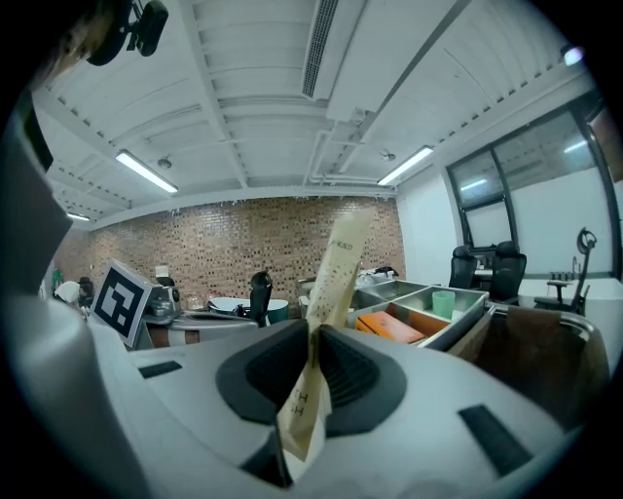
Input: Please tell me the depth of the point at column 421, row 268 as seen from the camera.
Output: ~2.60 metres.
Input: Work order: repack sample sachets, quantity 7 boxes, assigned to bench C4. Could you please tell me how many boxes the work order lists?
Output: 7 boxes
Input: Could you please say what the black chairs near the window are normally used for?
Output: They are normally used for sitting on, such as at a desk.
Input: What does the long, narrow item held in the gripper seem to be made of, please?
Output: Paper or thin film
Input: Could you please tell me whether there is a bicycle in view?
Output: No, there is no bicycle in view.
